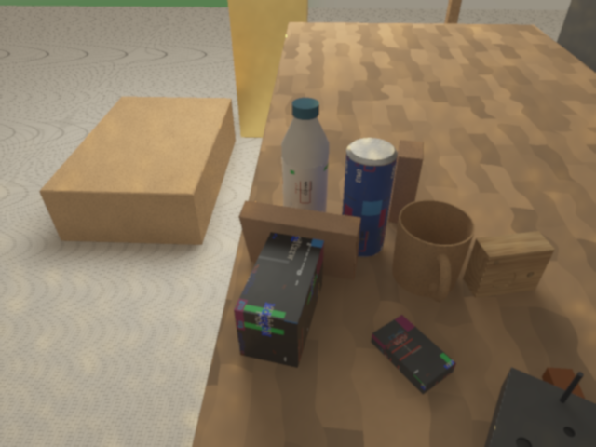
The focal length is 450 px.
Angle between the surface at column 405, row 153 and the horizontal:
2 degrees
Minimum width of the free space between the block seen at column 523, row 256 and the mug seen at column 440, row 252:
5 millimeters
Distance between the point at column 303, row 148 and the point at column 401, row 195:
145 millimeters
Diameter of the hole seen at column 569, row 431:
8 millimeters
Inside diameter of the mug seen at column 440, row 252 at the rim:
73 millimeters
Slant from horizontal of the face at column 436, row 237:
88 degrees
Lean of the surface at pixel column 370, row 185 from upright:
0 degrees
